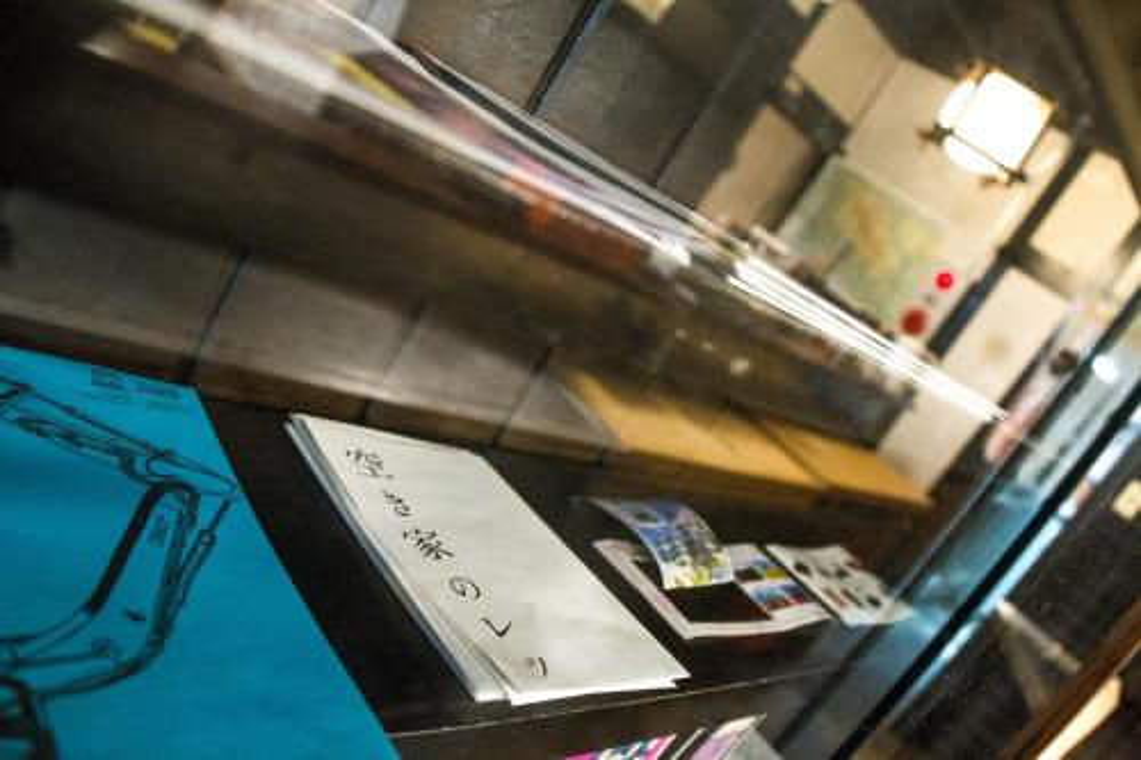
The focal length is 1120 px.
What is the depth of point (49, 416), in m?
0.67
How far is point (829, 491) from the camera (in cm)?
127.8
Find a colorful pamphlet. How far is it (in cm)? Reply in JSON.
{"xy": [715, 599], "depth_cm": 98.5}
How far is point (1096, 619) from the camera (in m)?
0.96
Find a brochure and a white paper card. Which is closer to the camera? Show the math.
Brochure: at (674, 542), depth ~ 99.9 cm
White paper card: at (489, 567), depth ~ 78.2 cm
Comparison: 78.2 < 99.9
Closer to the camera: white paper card
